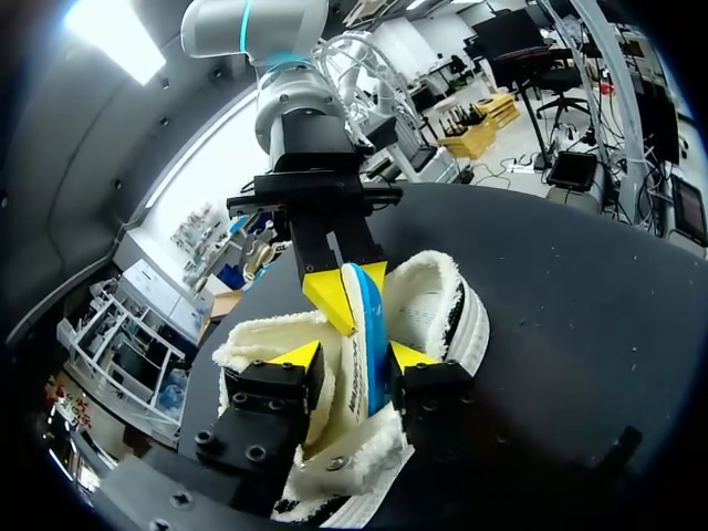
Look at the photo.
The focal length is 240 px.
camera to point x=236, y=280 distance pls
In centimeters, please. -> 374.9 cm
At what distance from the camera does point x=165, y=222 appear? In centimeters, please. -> 348.2 cm
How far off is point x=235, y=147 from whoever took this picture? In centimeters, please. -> 366.7 cm
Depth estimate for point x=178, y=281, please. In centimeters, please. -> 348.1 cm
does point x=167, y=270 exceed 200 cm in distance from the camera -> Yes
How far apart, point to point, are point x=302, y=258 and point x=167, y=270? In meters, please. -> 4.806 m
